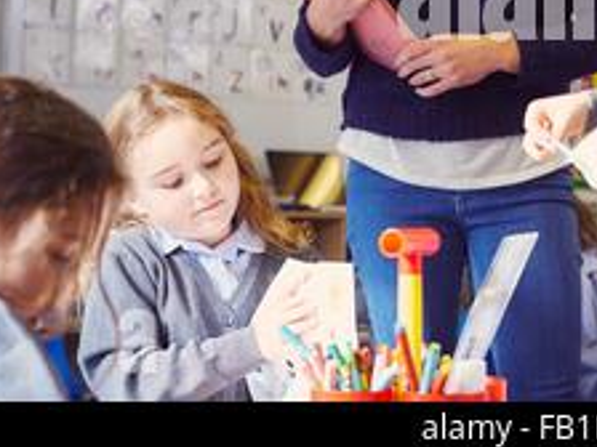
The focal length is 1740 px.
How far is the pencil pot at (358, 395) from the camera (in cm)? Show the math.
Endpoints: (312, 396), (393, 396)
True span ≈ 5.5 cm
Apparent span = 393 − 312 = 81 px
Depth = focal length × true span / apparent span = 1740 × 5.5 / 81 = 118.1 cm
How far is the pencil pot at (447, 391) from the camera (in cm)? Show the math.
Endpoints: (392, 389), (506, 389)
True span ≈ 8.0 cm
Apparent span = 506 − 392 = 114 px
Depth = focal length × true span / apparent span = 1740 × 8.0 / 114 = 122.1 cm
